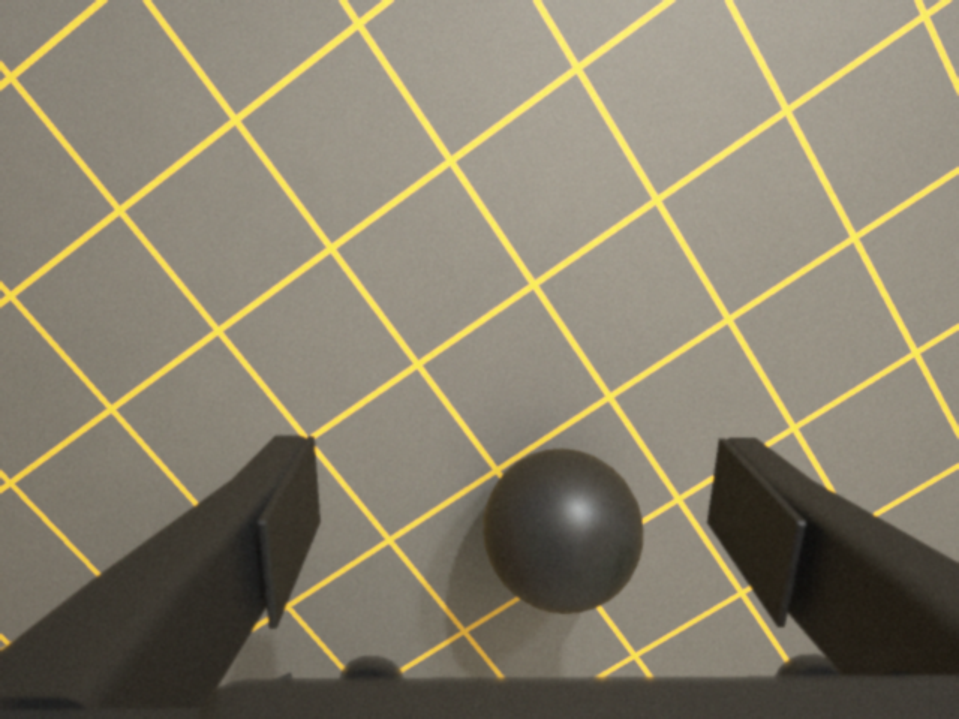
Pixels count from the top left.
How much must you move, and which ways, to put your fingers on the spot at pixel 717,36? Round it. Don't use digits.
Six centimetres right; nine centimetres up; seven centimetres forward.
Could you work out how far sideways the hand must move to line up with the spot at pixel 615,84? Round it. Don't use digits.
Three centimetres right.
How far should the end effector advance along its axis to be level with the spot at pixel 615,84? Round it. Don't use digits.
Seven centimetres.
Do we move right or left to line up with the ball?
Right.
